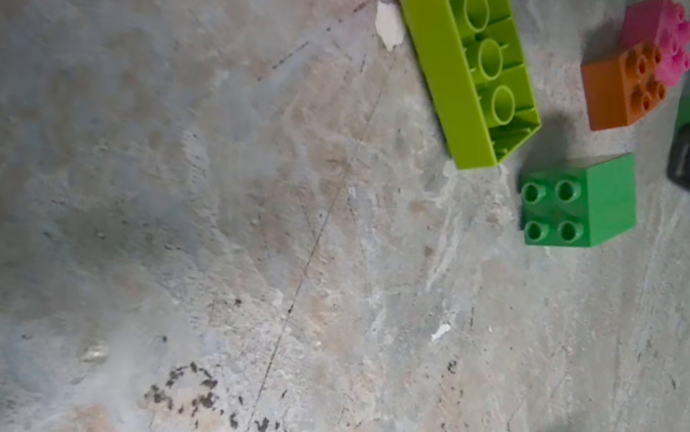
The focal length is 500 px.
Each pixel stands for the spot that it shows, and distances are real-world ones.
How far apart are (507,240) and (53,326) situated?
0.186 meters

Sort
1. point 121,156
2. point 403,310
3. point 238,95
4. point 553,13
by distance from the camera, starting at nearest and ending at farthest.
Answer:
1. point 121,156
2. point 238,95
3. point 403,310
4. point 553,13

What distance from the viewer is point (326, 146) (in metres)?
0.173

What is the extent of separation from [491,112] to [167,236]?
123 mm

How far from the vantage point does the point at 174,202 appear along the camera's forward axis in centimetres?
14.1

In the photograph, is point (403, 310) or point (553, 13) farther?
point (553, 13)

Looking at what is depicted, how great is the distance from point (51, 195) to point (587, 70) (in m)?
0.249

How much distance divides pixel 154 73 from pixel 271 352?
84 millimetres

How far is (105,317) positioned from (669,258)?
0.342 metres

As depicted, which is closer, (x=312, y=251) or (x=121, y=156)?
(x=121, y=156)

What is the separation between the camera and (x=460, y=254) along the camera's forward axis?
0.214 metres

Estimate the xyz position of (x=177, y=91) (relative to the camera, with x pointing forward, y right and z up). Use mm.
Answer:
(143, -47, 31)

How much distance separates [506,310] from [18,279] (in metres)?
0.195

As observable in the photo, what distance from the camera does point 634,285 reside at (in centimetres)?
30.9

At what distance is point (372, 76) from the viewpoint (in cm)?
18.5

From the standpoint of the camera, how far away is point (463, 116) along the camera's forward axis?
0.631 ft

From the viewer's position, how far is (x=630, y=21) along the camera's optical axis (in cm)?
28.9

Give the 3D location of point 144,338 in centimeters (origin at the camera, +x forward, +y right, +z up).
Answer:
(13.5, -5.6, -3.2)

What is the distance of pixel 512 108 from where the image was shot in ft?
0.655

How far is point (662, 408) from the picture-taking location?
13.31 inches

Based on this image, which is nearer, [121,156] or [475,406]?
[121,156]

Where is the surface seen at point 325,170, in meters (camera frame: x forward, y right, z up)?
(0.172, -0.007, 0.013)

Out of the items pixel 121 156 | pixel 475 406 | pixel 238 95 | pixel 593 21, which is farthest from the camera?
pixel 593 21
